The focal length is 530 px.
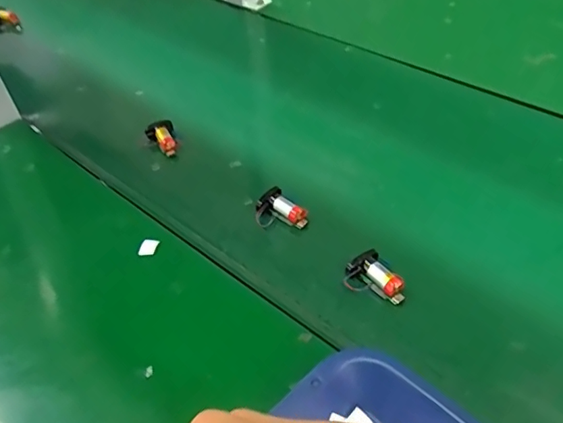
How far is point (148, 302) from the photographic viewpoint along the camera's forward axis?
1.506 ft

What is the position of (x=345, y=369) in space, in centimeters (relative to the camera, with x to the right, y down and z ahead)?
(4.4, 10.9, 36.2)

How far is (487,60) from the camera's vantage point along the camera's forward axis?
2.284 feet

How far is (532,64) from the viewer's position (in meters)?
0.680

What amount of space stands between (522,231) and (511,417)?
171 millimetres

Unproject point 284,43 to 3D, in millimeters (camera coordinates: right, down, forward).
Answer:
(5, -283, 890)

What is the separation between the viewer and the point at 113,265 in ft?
1.624

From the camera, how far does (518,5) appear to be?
0.795 m

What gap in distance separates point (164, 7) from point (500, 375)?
0.763m

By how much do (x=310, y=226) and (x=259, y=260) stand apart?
61 millimetres

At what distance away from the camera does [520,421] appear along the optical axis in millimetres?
373

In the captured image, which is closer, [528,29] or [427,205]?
[427,205]

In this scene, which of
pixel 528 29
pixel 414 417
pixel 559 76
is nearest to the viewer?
pixel 414 417

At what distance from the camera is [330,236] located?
49.7cm

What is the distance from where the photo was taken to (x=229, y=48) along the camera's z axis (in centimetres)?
88.9

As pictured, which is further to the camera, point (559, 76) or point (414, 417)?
point (559, 76)

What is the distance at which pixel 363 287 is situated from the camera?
1.484 ft

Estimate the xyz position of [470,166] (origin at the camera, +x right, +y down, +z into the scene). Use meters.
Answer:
(0.194, -0.046, 0.544)

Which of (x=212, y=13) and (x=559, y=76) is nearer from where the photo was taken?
(x=559, y=76)

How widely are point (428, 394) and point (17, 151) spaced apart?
528mm

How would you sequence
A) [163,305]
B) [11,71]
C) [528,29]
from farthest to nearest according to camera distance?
[11,71], [528,29], [163,305]

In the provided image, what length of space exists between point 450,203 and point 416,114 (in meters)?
0.152

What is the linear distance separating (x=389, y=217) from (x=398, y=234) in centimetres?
2.1
